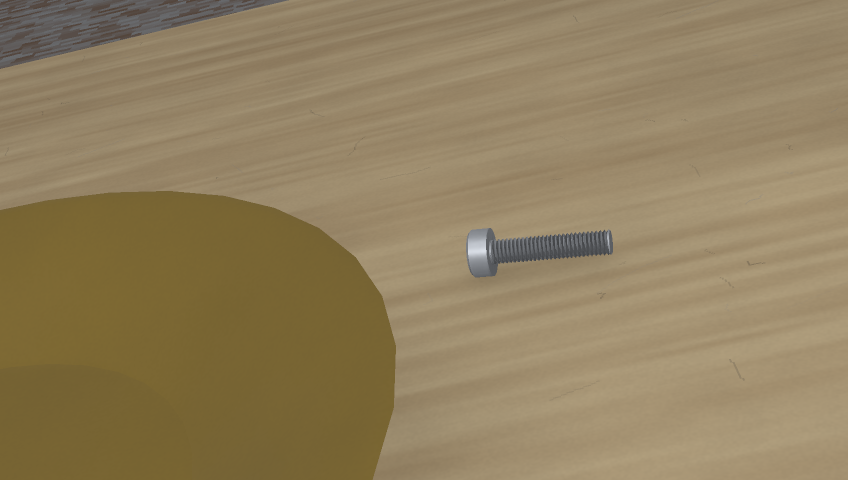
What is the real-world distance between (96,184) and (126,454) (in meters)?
0.129

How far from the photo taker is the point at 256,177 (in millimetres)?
308

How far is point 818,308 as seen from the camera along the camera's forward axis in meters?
0.212

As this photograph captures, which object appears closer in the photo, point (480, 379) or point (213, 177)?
point (480, 379)

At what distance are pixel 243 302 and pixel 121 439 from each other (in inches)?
1.30

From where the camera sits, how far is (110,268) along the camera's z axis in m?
0.254

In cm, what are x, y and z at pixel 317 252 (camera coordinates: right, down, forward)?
(-1.9, 0.2, 22.6)

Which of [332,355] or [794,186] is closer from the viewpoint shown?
[332,355]

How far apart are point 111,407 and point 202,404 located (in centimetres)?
2.1

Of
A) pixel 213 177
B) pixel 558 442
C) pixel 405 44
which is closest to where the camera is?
pixel 558 442

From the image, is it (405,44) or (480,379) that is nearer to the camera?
(480,379)

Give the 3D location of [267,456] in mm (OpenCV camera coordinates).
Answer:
(-24, 34, 193)

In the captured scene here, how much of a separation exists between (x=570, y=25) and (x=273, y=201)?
0.107 metres

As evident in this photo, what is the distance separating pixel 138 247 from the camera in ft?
0.835

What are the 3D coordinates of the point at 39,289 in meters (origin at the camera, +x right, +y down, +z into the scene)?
(-0.080, 0.010, 0.257)

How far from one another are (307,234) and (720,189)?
86 mm

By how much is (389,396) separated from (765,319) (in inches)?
2.80

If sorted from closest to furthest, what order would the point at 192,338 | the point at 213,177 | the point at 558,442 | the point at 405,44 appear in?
the point at 558,442, the point at 192,338, the point at 213,177, the point at 405,44

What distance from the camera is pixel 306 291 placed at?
22.0cm

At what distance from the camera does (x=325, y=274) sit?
220 millimetres

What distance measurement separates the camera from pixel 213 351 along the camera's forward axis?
0.226m

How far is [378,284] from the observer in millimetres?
251

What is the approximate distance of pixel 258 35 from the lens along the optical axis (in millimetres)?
400
